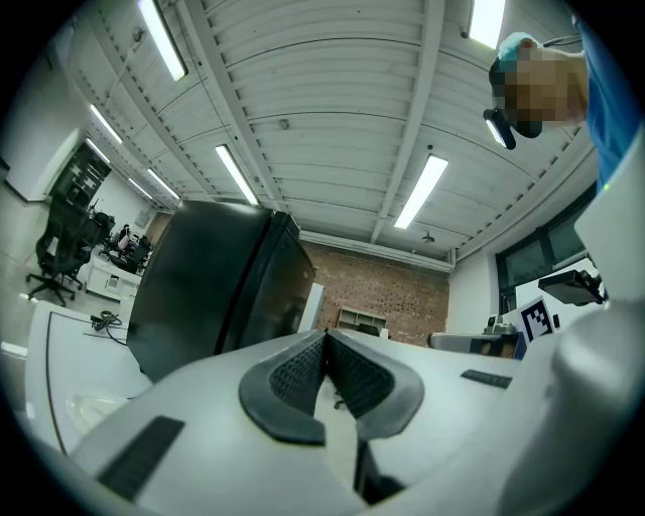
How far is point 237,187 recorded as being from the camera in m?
2.859

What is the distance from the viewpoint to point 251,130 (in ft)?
5.170

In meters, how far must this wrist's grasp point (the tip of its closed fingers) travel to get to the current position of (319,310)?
2.967

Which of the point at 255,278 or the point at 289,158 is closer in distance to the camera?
the point at 255,278

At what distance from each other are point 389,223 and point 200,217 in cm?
280.2

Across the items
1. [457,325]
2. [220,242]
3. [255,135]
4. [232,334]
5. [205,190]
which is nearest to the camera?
[232,334]

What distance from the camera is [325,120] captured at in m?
1.335

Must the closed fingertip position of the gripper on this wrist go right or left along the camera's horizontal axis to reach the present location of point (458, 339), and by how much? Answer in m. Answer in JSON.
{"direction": "right", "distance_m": 0.180}

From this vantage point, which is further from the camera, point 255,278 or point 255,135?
point 255,135

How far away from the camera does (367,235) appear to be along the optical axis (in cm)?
324.4

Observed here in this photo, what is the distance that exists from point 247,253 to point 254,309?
10.1 cm

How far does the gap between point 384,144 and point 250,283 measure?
192.4cm

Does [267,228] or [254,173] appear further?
[254,173]

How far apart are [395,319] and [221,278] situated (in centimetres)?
316.1

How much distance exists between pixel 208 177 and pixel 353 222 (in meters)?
3.352

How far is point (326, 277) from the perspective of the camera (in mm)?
3144

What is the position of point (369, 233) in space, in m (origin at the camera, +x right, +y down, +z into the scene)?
(0.952, -0.494, 3.132)

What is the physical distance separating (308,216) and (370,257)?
62.80 inches

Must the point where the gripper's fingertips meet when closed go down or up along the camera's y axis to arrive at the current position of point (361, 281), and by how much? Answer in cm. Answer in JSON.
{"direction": "down", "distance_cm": 46.0}

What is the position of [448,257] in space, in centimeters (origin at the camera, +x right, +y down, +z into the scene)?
(268.5, 1.9, 275.8)

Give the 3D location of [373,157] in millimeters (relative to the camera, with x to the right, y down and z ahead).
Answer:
(594, -1200, 1614)

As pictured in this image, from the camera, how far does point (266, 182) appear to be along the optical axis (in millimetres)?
2291

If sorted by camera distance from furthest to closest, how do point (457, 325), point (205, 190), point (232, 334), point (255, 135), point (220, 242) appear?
point (205, 190), point (457, 325), point (255, 135), point (220, 242), point (232, 334)

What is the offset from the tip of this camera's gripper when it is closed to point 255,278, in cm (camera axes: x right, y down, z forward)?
(-12.5, -1.6, 13.6)

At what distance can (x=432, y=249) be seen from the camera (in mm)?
2909

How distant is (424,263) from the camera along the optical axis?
110.06 inches

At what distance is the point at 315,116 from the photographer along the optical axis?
131.1 centimetres
